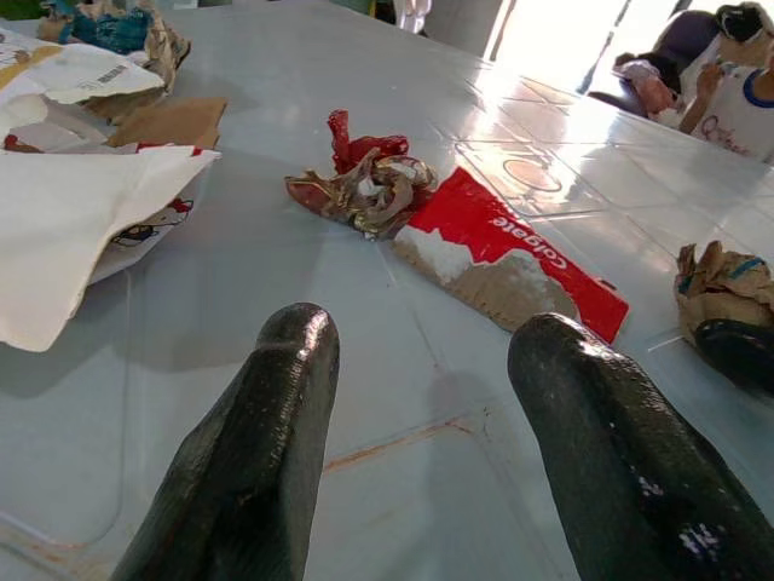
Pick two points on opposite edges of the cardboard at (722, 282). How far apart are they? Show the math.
Real span ≈ 4.0 cm
Edge pixels: (715, 241), (729, 318)
Span in pixels = √((729 − 715)² + (318 − 241)²) = 78 px
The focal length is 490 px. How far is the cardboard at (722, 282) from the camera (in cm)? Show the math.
Depth = focal length × real span / span in pixels = 490 × 4.0 / 78 = 25.1 cm
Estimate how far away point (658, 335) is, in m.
0.251
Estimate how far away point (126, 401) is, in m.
0.145
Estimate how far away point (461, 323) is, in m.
0.215
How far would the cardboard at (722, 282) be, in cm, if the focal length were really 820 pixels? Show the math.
Depth = focal length × real span / span in pixels = 820 × 4.0 / 78 = 42.1 cm
